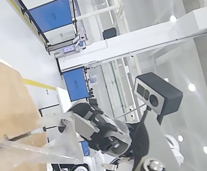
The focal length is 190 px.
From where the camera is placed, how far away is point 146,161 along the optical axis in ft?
0.29

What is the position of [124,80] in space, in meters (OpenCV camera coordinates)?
(0.724, -0.167, 7.552)

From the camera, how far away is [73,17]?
4.52 metres

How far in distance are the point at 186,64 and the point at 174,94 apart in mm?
6337

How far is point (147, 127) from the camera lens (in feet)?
0.37

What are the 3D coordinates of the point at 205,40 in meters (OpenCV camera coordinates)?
(2.441, -1.088, 5.484)

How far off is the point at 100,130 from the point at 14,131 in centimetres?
12.2

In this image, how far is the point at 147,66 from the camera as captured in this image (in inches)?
290.55

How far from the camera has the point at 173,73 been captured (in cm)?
670.1

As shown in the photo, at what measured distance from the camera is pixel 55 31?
4828 mm

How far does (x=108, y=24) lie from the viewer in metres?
6.84

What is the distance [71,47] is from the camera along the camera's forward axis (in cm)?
599.0

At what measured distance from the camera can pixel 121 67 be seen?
298.01 inches

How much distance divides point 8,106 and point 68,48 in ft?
19.43

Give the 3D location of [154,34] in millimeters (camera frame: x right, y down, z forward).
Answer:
(1344, -1371, 5876)

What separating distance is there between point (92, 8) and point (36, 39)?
2783 mm
